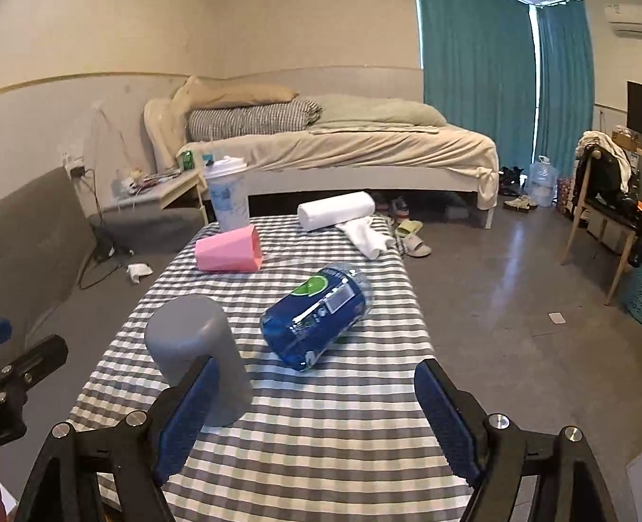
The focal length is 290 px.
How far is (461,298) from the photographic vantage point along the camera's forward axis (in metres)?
1.141

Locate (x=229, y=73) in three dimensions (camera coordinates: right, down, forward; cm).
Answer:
(-97.1, -204.0, 258.3)

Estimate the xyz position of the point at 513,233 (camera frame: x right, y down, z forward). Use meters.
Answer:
(1.305, -0.210, 1.675)

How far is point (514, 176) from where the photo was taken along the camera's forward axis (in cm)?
283.2

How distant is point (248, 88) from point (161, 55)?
76.1 cm

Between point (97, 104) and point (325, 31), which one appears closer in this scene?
point (97, 104)

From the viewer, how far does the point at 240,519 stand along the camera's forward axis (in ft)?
0.463

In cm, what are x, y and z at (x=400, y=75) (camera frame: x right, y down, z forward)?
(83.5, -198.0, 256.7)

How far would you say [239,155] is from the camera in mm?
1593

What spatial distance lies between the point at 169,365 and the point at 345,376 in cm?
16.0

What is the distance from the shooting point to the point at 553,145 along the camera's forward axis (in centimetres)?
243.2

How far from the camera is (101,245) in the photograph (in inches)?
38.40

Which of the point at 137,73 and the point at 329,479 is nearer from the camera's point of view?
the point at 329,479

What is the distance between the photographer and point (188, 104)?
173.2 centimetres

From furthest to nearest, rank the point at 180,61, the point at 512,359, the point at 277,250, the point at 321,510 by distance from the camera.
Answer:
1. the point at 180,61
2. the point at 512,359
3. the point at 277,250
4. the point at 321,510

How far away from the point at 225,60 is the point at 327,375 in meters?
3.368

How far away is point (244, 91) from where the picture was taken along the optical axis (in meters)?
1.666

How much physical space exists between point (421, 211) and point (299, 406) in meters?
1.938

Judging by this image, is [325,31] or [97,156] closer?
[97,156]

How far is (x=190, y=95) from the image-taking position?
1832mm

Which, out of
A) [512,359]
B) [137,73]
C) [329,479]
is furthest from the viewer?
[137,73]

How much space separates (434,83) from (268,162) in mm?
2265

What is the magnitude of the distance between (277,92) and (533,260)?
6.178ft
